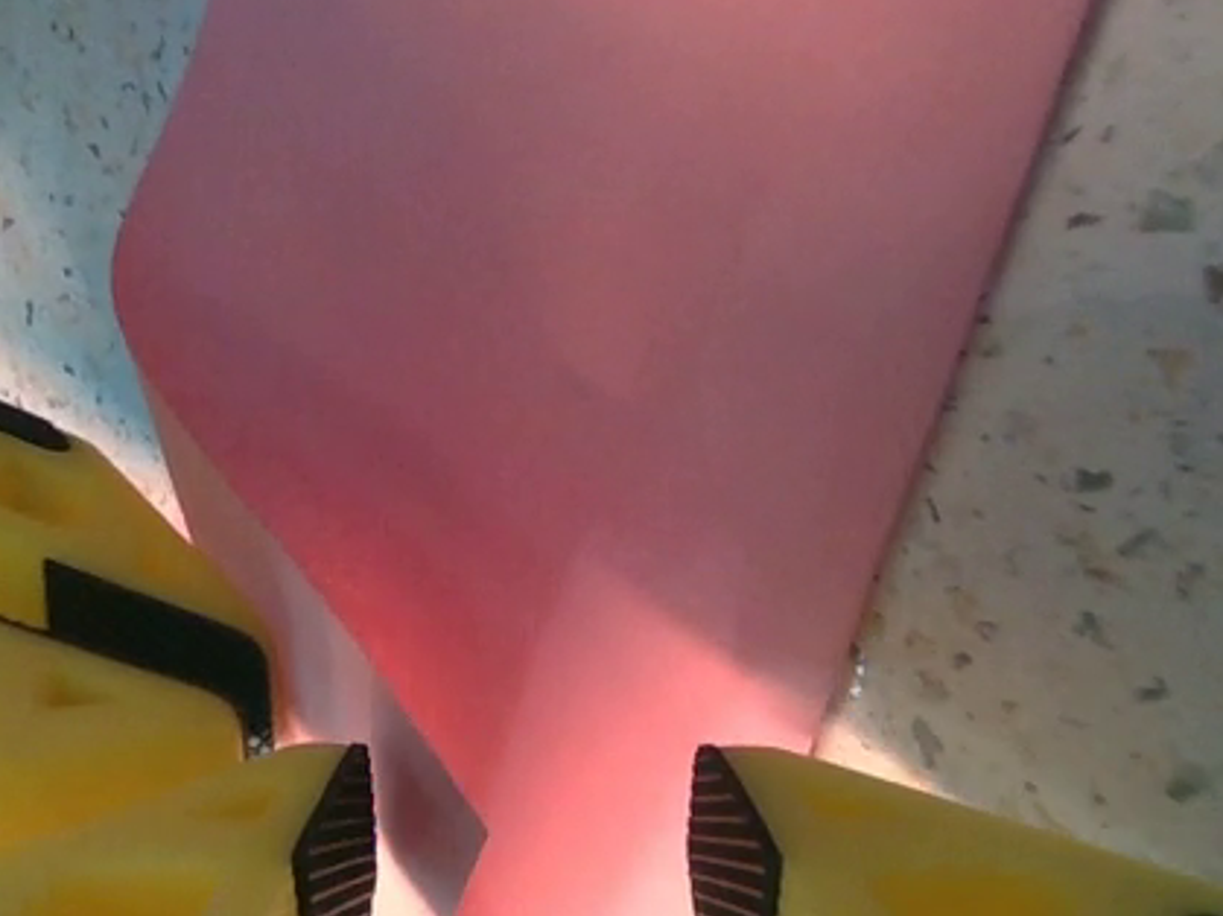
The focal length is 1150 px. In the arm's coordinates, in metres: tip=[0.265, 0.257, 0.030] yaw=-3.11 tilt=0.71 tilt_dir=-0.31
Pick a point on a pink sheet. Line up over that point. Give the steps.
Pink sheet: at (573, 214)
Going straight down, the gripper lands at: (689, 679)
Gap right in the image ≈ -0.014 m
Gap up in the image ≈ 0.044 m
Image right, in the arm's axes = (cos(yaw), sin(yaw)) = (cos(-3.11), sin(-3.11)) = (-1.000, -0.032)
Image up, in the arm's axes = (-sin(yaw), cos(yaw)) = (0.032, -1.000)
Move = gap right × image right + gap up × image up = -0.014 × (-1.000, -0.032) + 0.044 × (0.032, -1.000) = (0.015, -0.044) m
Goal = tip + move = (0.265, 0.257) + (0.015, -0.044) = (0.280, 0.213) m
Length of the move = √(0.015² + (-0.044)²) = 0.046 m
Lined up to begin with (within 0.02 m)? 0.046 ≥ 0.02, so no
